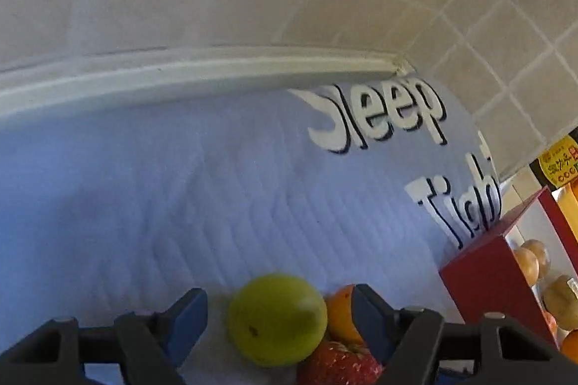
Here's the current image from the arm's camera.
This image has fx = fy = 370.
Input: Which of these is closer to the viewer: the orange fruit at x=341, y=327 or the yellow-green fruit at x=278, y=313? Return JSON.
Output: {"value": "yellow-green fruit"}
Input: Roughly how far is the yellow-green fruit at x=278, y=313 from the orange fruit at x=341, y=327 in the actual scene, in cm? Return JSON.
Output: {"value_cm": 5.0}
Input: Would the yellow-green fruit at x=278, y=313 go between two walls 8 cm apart? Return JSON.
Output: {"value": true}
